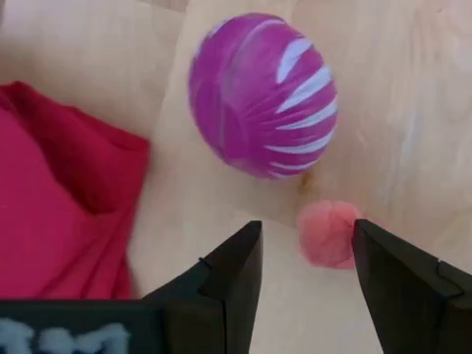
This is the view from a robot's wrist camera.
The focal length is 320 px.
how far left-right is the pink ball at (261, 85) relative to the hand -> 1.5 cm left or so.
